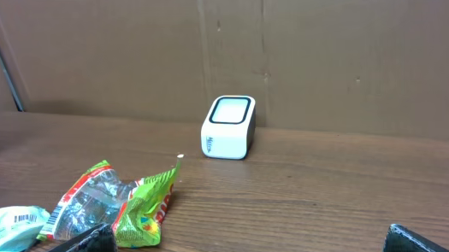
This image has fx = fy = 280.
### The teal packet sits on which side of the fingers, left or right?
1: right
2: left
2: left

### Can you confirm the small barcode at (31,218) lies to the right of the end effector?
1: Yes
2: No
2: No

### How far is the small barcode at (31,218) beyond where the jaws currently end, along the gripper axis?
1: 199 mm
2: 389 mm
1: 199 mm

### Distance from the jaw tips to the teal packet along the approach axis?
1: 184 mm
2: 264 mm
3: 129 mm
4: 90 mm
1: 184 mm

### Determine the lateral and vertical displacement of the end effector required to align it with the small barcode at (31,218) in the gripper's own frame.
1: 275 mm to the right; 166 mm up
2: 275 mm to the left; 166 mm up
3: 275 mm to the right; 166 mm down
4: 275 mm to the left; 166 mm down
4: 275 mm to the left; 166 mm down

